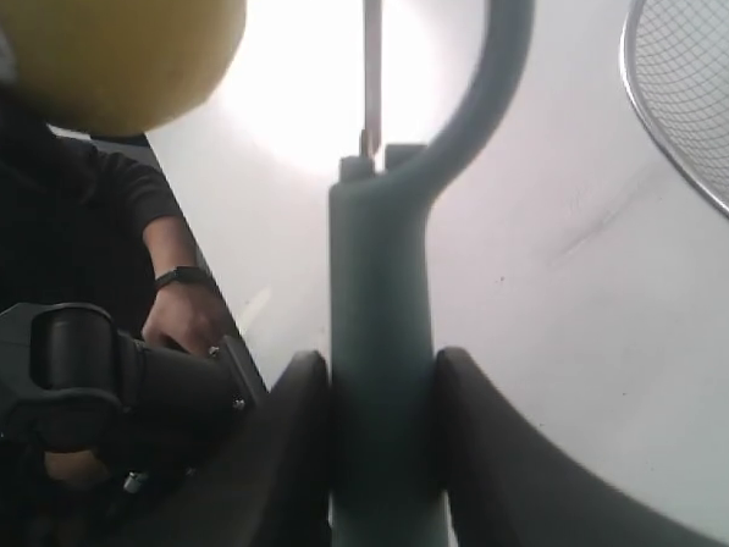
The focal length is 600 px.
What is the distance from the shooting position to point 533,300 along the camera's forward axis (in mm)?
342

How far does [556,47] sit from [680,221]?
0.532 feet

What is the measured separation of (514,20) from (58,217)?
2.556 ft

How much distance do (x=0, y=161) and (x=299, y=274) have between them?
39.9 cm

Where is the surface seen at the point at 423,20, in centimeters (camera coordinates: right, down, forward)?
(5.0, -21.5, 50.3)

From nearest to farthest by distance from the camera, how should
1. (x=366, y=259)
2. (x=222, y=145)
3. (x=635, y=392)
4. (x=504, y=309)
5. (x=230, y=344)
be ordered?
(x=366, y=259)
(x=635, y=392)
(x=504, y=309)
(x=230, y=344)
(x=222, y=145)

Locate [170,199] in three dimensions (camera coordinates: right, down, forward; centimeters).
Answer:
(-23.5, -9.0, 72.9)

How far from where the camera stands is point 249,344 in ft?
1.678

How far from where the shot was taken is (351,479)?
10.3 centimetres

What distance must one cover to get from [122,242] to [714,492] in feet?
2.409

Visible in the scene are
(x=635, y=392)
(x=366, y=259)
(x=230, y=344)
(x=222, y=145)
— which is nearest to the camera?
(x=366, y=259)

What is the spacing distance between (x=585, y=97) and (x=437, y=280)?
14.7 centimetres

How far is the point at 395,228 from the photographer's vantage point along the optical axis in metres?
0.103

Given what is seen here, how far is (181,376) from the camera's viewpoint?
17.91 inches

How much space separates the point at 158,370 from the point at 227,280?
14.6 centimetres

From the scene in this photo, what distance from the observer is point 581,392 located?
0.305m

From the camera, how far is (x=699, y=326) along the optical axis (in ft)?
0.915

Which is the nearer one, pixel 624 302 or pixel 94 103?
pixel 94 103

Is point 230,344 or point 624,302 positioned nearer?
point 624,302

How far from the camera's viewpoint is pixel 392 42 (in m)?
0.520

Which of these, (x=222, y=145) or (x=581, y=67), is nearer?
(x=581, y=67)

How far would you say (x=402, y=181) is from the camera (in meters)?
0.104

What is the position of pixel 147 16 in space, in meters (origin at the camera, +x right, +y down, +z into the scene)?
(-0.035, -0.042, 0.096)
